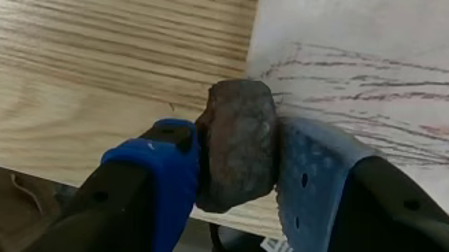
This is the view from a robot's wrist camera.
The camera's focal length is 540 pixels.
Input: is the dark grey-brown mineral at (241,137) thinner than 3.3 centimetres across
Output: Yes.
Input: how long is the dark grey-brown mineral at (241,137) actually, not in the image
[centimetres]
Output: Around 3.4 centimetres.
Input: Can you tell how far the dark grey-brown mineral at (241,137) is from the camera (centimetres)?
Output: Around 13.9 centimetres.
